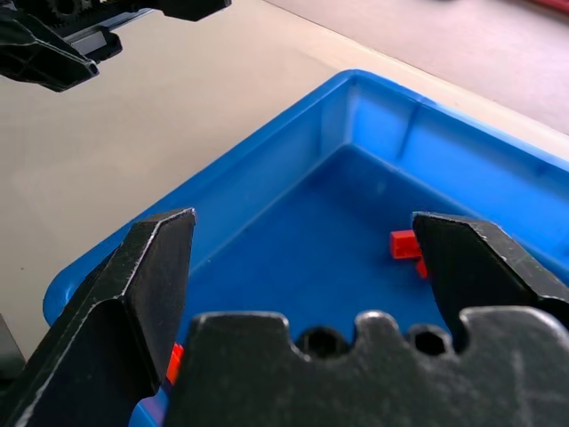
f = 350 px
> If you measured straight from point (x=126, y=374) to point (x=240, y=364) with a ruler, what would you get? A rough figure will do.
1 inch
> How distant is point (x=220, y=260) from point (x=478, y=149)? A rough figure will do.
7 inches
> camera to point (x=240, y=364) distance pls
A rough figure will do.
2 inches
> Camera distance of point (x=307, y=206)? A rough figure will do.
10 inches
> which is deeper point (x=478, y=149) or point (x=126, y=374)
point (x=478, y=149)
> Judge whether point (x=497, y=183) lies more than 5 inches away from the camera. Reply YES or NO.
YES
